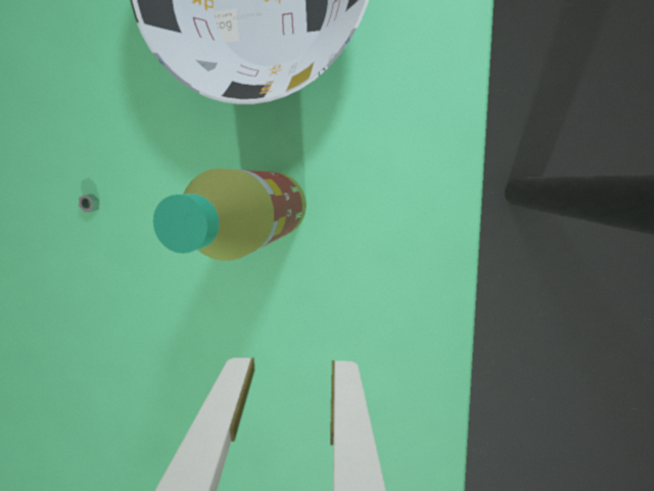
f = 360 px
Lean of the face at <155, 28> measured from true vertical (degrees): 33 deg
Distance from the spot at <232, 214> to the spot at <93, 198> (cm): 23.7 cm
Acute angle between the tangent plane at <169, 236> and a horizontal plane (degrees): 0 deg
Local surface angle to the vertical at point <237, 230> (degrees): 28 deg
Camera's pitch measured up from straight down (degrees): 14 deg
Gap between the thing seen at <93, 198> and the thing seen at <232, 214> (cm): 15.4 cm
